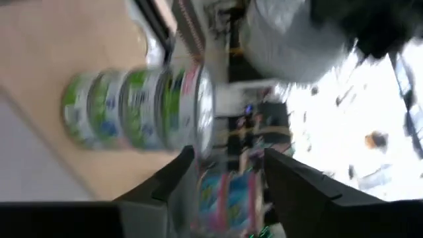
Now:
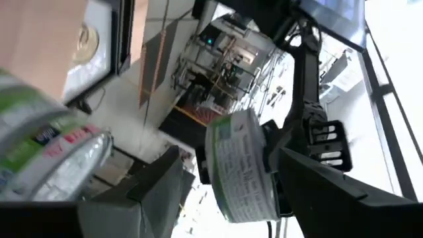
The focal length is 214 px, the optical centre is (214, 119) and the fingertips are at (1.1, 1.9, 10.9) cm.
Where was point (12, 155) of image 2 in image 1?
[166, 104]
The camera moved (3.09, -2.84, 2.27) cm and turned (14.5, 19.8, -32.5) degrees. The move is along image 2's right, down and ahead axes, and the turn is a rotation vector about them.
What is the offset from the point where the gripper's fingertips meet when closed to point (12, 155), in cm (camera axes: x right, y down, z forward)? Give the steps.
Same point in image 1: (166, 104)
Lens distortion: small
Corrected for the turn = (166, 104) rotated by (-14.5, -19.8, 32.5) degrees = (85, 108)
Parallax in x = 85 - 12 = 73 px
Pixels from centre = 85 - 214 = -129 px
Depth = (focal length * move right - pixels from centre * move ahead) / parallax = (214 * 3.09 - (-129) * 2.27) / 73 = (661.26 - (-292.83)) / 73 = 954.09 / 73 = 13.1 cm
Right of the camera = (x - centre x) * depth / focal length = (12 - 214) * 13.1 / 214 = -12.4 cm
Down from the camera = (y - centre y) * depth / focal length = (155 - 119) * 13.1 / 214 = 2.2 cm
From the fingertips = (right, down, depth) - fingertips = (-12.4, 2.2, 13.1) - (1.1, 1.9, 10.9) = (-13.5, 0.3, 2.2) cm
Between the fingers? no
